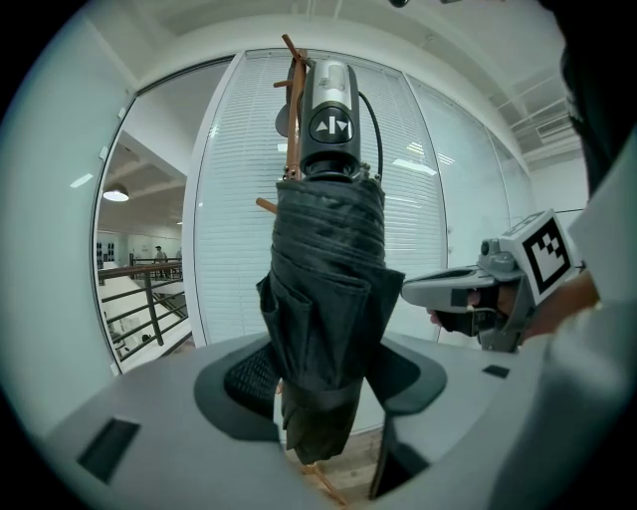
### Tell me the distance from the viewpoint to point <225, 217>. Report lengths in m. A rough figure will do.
0.49 metres

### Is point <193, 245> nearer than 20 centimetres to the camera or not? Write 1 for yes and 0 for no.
0

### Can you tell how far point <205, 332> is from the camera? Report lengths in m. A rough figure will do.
0.46 metres

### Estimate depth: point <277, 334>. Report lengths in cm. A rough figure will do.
7 centimetres

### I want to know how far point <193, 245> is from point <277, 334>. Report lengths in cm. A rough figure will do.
58 centimetres

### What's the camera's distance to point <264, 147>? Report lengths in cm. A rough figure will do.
51 centimetres

